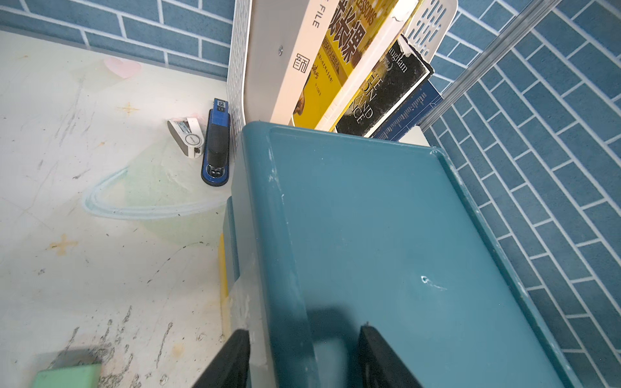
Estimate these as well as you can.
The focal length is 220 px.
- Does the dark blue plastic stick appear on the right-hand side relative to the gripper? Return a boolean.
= false
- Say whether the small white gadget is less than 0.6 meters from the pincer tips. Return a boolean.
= true
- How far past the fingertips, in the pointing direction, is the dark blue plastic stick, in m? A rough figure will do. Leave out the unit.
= 0.27
